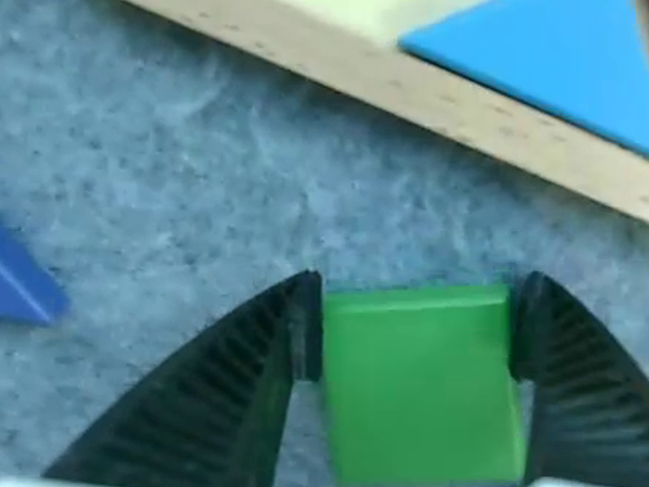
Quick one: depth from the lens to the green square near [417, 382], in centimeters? 11.5 cm
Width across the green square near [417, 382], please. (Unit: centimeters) 3.3 cm
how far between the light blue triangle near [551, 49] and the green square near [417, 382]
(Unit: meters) 0.059 m
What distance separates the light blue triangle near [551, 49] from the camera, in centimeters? 10.1 cm
